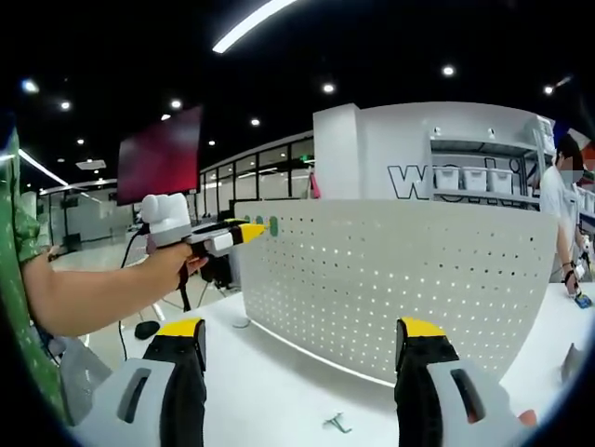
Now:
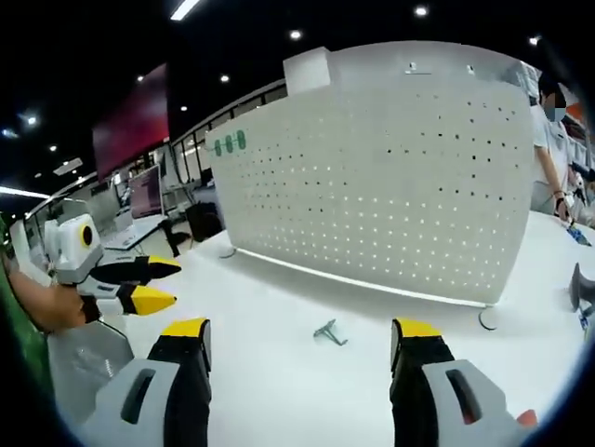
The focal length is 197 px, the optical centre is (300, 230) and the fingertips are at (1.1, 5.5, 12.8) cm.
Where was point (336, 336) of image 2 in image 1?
[341, 425]
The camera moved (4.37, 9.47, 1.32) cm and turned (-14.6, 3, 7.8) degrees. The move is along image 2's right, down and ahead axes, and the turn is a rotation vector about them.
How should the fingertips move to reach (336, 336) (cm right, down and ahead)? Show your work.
Same point in image 1: (341, 425)
Lens distortion: too large to triangulate
Depth by eye: about 27.2 cm
Right of the camera: about 5.5 cm
Down from the camera: about 16.6 cm
From the fingertips = (right, down, depth) - fingertips = (5.5, 16.6, 27.2) - (1.1, 5.5, 12.8) = (4.4, 11.1, 14.4) cm
Between the fingers? no
